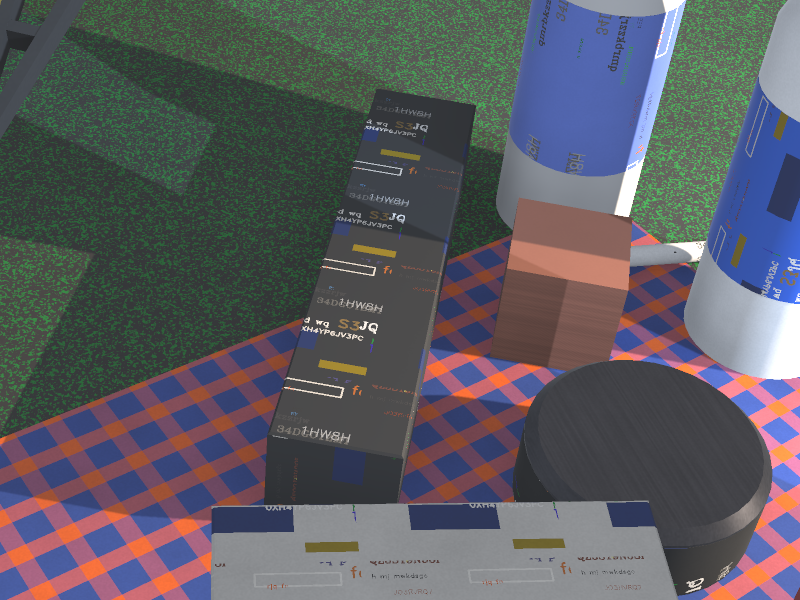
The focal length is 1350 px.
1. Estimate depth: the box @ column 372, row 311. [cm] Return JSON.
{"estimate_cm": 48.6}
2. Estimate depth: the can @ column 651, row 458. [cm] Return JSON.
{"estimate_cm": 44.9}
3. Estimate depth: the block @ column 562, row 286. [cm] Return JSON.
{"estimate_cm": 50.2}
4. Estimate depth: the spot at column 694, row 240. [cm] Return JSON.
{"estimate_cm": 60.3}
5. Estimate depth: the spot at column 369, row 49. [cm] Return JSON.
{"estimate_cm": 69.9}
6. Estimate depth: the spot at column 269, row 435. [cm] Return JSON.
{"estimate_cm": 43.8}
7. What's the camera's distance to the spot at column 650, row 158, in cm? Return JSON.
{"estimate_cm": 64.9}
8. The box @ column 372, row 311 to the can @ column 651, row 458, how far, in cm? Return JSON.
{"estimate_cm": 11.2}
